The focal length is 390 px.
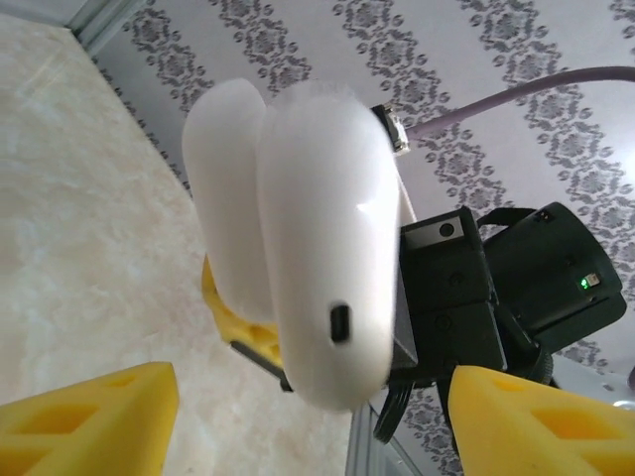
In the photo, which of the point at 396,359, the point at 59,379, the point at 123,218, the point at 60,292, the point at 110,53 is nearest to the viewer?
the point at 396,359

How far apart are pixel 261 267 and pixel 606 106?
591 mm

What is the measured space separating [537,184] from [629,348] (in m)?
0.280

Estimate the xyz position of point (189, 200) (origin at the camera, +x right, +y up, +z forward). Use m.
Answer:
(-0.175, 0.058, 0.559)

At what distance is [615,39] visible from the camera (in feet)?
1.556

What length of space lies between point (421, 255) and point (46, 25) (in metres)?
0.582

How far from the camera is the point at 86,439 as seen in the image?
61mm

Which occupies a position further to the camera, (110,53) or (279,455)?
(110,53)

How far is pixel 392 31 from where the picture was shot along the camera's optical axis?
518mm

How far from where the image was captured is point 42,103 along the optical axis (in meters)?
0.416

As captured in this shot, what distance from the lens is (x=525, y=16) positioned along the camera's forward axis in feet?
1.590

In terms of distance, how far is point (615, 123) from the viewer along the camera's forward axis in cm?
49.7

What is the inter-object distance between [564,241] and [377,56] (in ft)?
1.385

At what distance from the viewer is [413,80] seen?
1.744ft

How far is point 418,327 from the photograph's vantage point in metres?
0.146

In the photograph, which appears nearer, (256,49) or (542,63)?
(542,63)

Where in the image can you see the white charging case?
(307, 248)

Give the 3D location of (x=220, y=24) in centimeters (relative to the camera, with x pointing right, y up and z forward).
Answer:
(-13.0, 31.3, 55.8)
